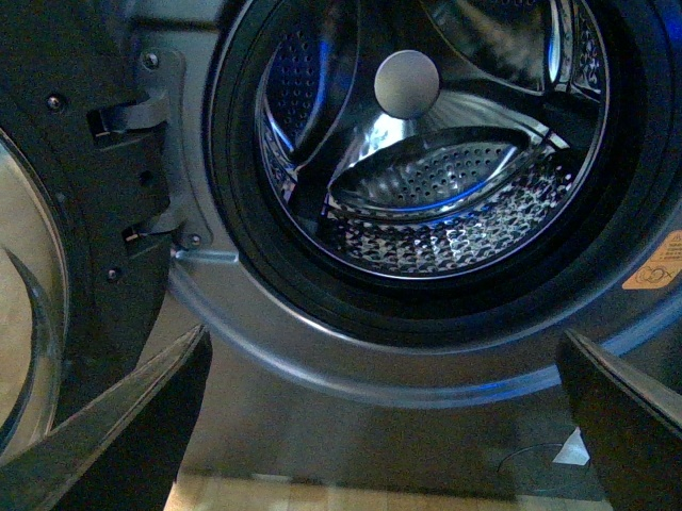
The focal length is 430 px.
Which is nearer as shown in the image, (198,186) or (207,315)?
(198,186)

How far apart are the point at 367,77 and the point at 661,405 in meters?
0.710

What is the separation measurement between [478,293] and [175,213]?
1.014 ft

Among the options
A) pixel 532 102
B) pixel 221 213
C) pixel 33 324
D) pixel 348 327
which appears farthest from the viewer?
pixel 532 102

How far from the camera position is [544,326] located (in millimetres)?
405

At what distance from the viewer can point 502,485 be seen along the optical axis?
1.826 feet

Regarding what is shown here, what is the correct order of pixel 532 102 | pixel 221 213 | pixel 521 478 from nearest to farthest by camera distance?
pixel 221 213 → pixel 521 478 → pixel 532 102

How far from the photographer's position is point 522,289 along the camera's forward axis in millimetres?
418

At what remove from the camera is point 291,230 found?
43.8cm

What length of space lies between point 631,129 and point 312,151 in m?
0.533

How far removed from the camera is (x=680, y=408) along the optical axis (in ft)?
0.231

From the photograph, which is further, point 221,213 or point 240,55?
point 221,213

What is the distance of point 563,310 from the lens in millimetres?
396

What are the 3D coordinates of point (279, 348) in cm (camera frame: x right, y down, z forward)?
(-6.3, 9.0, 43.9)

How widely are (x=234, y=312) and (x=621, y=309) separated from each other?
361 mm

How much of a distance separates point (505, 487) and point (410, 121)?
582 mm

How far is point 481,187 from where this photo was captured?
791mm

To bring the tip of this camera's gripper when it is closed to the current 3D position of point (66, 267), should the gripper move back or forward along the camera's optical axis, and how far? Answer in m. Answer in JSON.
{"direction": "forward", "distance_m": 0.159}

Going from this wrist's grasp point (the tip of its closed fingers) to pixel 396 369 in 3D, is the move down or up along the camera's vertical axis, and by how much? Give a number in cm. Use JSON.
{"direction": "down", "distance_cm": 9.6}

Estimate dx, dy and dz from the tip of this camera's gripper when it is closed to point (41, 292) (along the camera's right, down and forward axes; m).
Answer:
(-0.166, -0.002, 0.118)

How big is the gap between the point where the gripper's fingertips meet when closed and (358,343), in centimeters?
33.5

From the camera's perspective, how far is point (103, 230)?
0.928 ft

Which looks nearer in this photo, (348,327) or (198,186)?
(198,186)

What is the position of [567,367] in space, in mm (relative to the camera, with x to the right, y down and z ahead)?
(50, 23, 93)

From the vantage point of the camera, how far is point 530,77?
68.9 centimetres

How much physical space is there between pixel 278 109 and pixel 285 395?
494 millimetres

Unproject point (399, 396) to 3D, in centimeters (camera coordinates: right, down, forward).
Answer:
(6.3, 14.7, 46.1)
